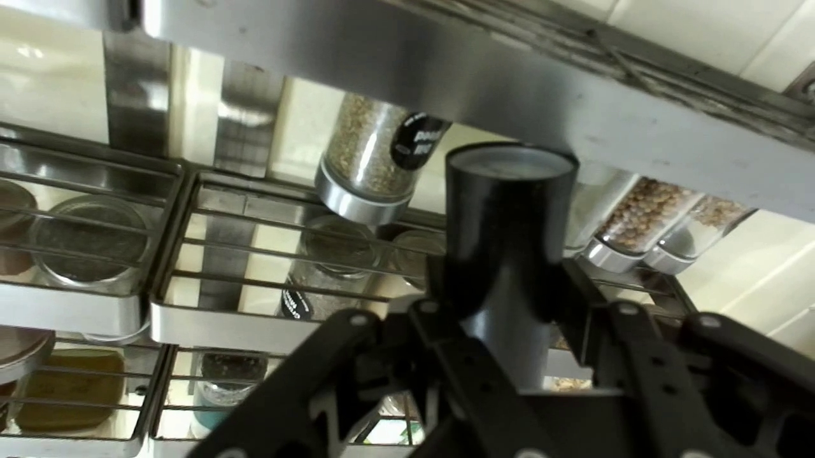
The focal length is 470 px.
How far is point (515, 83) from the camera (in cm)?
12.4
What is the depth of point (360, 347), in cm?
11.0
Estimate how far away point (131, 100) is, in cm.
20.1
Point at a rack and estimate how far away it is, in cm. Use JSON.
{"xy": [63, 167], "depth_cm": 21.2}
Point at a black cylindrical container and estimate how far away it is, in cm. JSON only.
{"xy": [510, 179], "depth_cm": 13.0}
